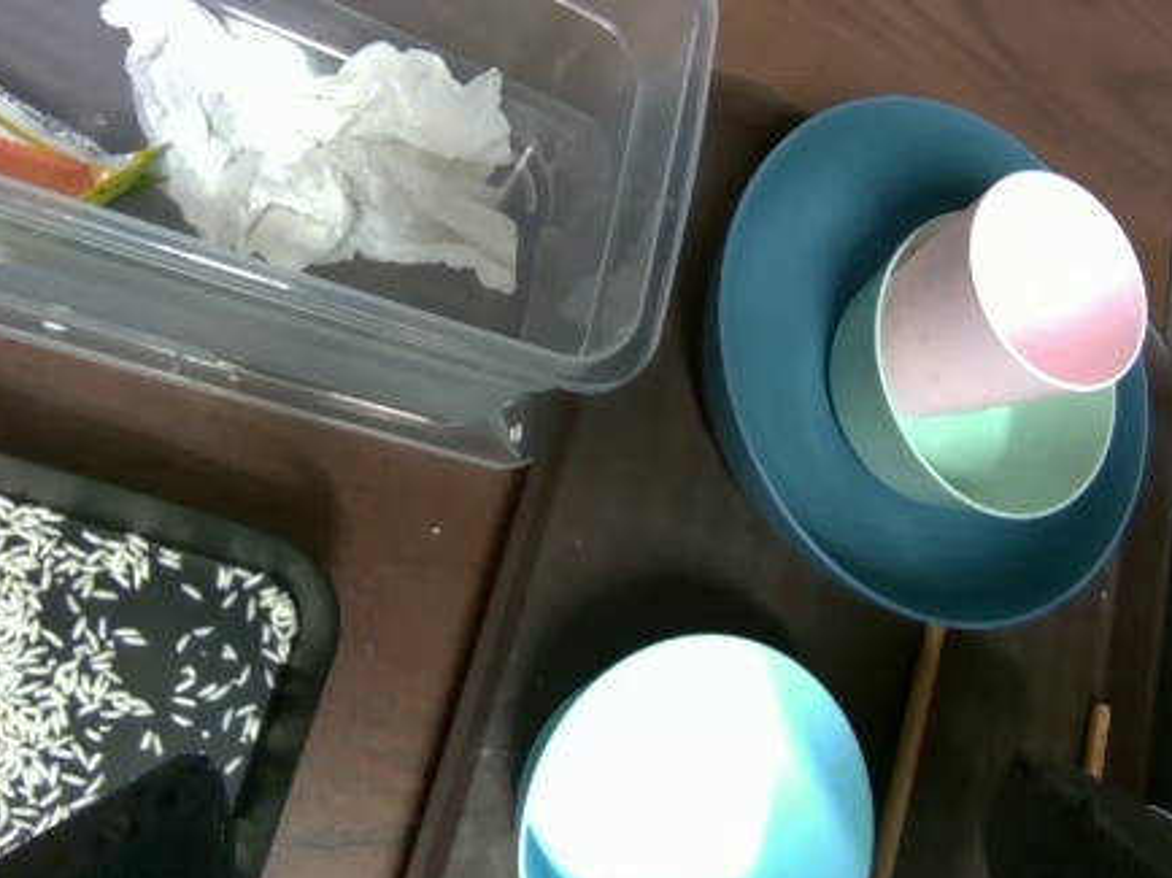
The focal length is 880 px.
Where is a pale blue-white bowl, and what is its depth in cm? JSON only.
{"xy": [698, 814], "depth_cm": 30.9}
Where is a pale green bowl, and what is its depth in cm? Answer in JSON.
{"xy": [1005, 460], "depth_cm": 34.2}
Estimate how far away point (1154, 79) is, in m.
0.473
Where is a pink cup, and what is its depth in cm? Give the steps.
Position in the image: (1016, 293)
Endpoints: (886, 309), (1139, 268)
Size in pixels = √((1139 − 886)² + (309 − 268)²) = 256 px
Real size ≈ 8.8 cm
Distance from the camera = focal length × real size / size in pixels = 880 × 8.8 / 256 = 30.3 cm
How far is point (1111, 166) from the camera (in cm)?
45.1
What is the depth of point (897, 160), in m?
0.355
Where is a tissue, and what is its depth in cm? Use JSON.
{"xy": [320, 166], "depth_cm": 26.4}
